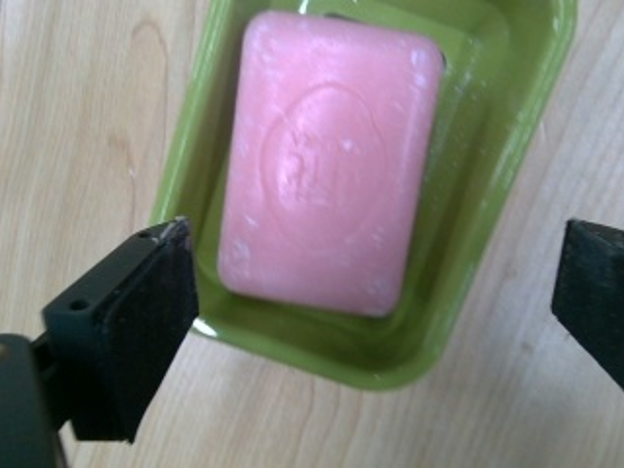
<question>how far the green plastic soap dish seen at (x=504, y=125) from the spot at pixel (x=554, y=422)</question>
<answer>Looks like 119 mm.</answer>
<question>Please compute the straight-line distance between the spot at pixel (x=348, y=365) and the spot at pixel (x=36, y=67).</question>
<answer>Close to 149 mm.</answer>
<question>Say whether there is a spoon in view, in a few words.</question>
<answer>No, there is no spoon.</answer>
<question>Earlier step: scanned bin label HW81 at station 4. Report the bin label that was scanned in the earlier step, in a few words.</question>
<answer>Bin label HW81</answer>
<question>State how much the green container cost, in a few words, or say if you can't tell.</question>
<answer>Can't tell from the photo.</answer>
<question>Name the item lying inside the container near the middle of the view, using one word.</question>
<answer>Soap</answer>
<question>Tell me the distance between the camera and the green plastic soap dish seen at (x=504, y=125).</question>
<answer>Approximately 111 mm.</answer>
